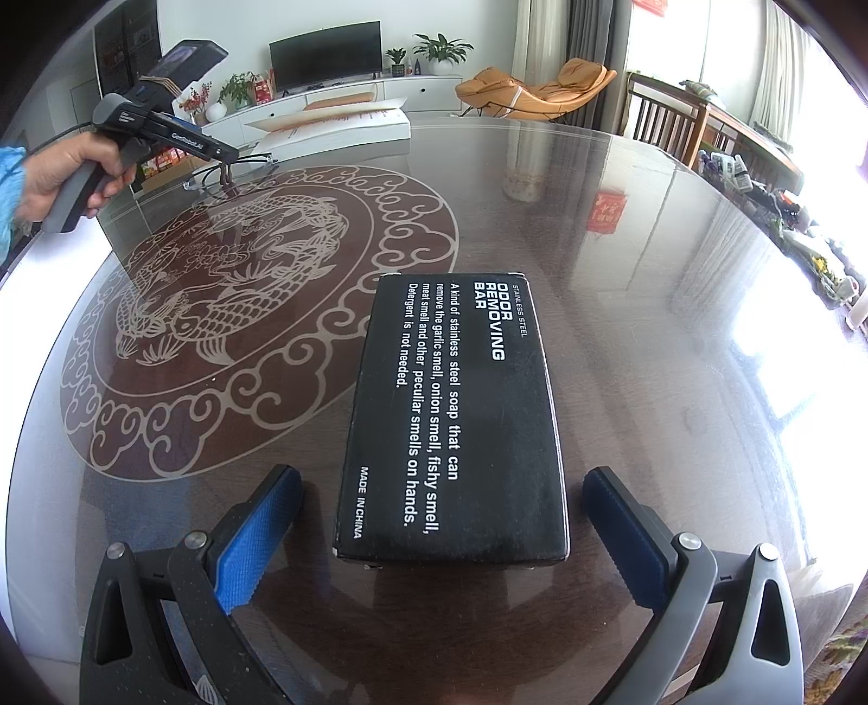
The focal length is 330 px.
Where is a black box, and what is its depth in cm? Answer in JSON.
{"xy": [453, 470], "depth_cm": 8.1}
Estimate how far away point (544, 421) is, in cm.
8.8
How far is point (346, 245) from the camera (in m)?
0.194
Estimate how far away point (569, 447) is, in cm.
12.0
